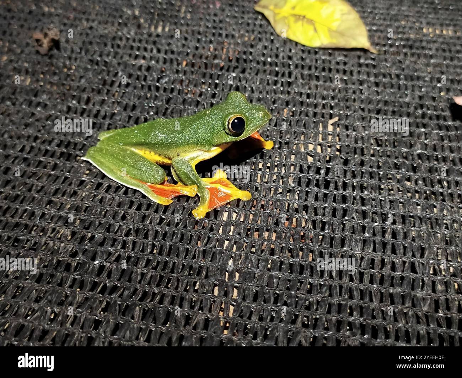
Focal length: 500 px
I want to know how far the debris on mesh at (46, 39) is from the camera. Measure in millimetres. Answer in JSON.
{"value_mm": 182}
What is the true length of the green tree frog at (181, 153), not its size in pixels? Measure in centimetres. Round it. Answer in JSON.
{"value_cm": 5}
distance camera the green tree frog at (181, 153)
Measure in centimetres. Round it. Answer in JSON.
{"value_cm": 15}
